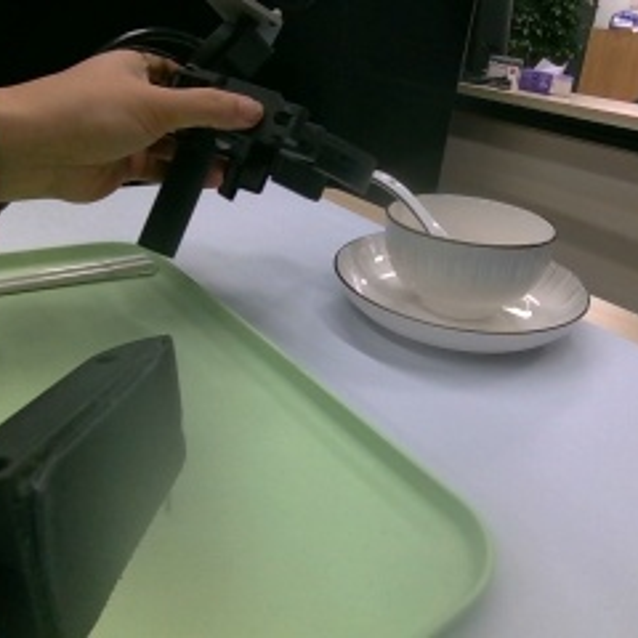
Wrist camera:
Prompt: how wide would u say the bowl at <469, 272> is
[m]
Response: Just about 0.102 meters.

